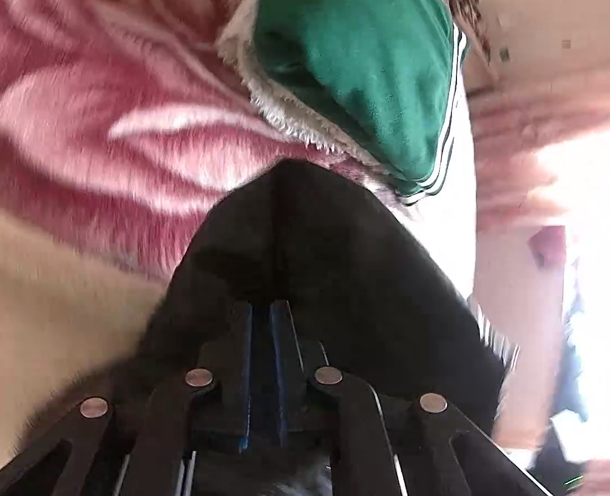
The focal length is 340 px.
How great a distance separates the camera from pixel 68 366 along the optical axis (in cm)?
16.7

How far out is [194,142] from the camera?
0.24 meters

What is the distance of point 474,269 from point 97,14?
1.69 meters

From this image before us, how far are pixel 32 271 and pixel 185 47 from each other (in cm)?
21.3

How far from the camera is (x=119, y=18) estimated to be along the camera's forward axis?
0.18 metres

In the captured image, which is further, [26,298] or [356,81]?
[356,81]

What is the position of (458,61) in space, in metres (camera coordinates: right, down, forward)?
(0.232, -0.255, 0.389)

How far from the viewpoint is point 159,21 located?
0.691ft

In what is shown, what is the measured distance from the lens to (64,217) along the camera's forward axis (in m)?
0.17

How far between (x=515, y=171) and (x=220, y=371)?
1665 mm

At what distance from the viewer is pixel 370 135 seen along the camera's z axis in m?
0.30

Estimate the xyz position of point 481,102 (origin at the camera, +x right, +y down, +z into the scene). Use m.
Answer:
(0.995, -0.749, 1.511)

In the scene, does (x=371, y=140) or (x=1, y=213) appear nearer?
(x=1, y=213)

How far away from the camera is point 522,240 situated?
1331mm

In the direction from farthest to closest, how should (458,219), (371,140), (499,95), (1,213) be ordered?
1. (499,95)
2. (458,219)
3. (371,140)
4. (1,213)

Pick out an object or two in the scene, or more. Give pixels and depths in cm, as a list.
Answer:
- folded green garment [358, 34]: 22.8 cm
- floral blanket [32, 122]: 14.5 cm

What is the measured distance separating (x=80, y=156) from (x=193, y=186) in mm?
88

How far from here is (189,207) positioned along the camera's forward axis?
9.29 inches
